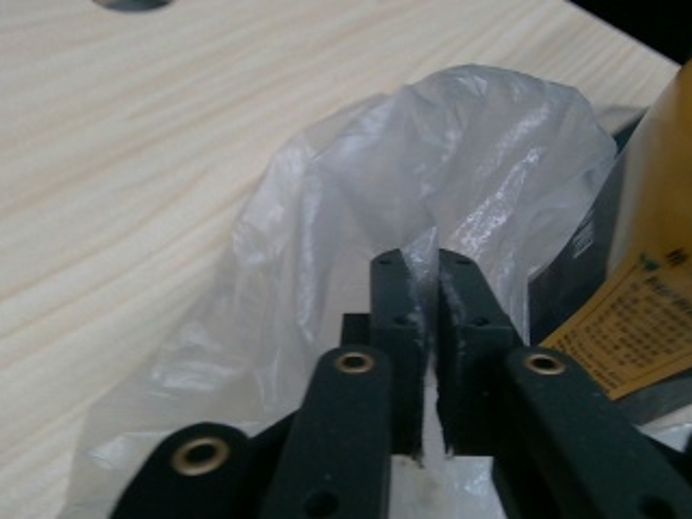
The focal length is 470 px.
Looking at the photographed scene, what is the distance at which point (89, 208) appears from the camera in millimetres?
192

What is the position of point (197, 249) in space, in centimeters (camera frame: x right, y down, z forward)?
(-5.7, -0.4, 18.6)

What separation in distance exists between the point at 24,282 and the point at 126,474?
0.08 metres

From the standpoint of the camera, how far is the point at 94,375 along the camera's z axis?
0.16 metres

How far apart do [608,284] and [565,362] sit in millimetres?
34

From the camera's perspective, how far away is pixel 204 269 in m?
0.18

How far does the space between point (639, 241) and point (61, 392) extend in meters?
0.17

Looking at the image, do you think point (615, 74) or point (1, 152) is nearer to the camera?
point (1, 152)

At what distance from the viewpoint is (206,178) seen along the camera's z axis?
20.6cm

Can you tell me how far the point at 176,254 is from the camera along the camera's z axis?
0.18 metres

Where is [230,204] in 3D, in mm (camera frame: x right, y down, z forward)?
(-48, -23, 200)

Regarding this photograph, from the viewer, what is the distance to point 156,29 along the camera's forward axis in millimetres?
262

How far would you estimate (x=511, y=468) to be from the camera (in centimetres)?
7.0

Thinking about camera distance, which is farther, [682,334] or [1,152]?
[1,152]

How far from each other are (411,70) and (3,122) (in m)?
0.20

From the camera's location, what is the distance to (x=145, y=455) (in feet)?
0.45

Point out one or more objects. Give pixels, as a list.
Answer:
- film (429,182)

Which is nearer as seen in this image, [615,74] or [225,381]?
[225,381]
